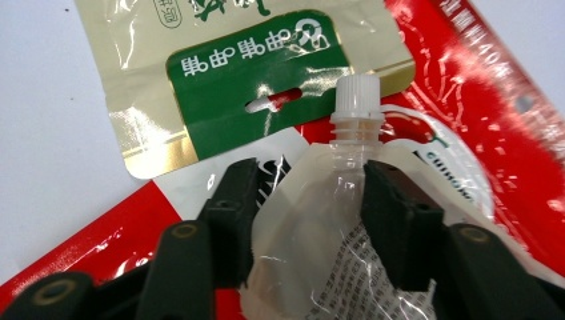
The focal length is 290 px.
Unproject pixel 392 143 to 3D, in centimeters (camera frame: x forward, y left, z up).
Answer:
(13.1, -5.0, 0.8)

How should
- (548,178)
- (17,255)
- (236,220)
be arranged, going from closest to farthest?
(236,220) → (17,255) → (548,178)

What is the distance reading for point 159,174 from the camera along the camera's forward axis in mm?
116

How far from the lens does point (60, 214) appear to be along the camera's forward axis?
0.113m

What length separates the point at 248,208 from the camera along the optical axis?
0.079 m

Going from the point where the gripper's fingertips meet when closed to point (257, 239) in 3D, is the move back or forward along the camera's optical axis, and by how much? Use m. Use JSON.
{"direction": "back", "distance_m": 0.023}

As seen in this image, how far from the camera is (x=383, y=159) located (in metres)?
0.108

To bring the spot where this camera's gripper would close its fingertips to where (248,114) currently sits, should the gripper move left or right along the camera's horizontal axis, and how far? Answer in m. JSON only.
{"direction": "left", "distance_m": 0.023}

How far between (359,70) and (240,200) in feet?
0.271

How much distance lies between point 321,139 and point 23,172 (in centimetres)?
12.0

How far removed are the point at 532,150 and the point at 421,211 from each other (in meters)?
0.112

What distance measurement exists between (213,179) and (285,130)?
0.036 m

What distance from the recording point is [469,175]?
0.136 metres

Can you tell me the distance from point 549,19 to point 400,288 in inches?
6.95

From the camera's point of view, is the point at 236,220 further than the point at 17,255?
No

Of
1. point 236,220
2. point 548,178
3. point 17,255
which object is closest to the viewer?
point 236,220

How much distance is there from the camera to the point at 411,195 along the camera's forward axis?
0.073 meters

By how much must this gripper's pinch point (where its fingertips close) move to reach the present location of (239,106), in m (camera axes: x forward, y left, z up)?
(0.006, 0.026, 0.028)

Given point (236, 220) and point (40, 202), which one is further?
point (40, 202)

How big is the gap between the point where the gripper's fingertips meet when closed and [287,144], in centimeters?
1.7

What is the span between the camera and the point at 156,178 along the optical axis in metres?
0.115

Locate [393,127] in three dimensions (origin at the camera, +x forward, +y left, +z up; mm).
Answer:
(132, -51, 15)

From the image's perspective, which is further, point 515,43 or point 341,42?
point 515,43

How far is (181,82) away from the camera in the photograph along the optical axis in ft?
0.390

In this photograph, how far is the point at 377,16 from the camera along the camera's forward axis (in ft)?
0.432

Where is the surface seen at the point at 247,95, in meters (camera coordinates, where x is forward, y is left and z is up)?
(0.119, 0.014, 0.026)
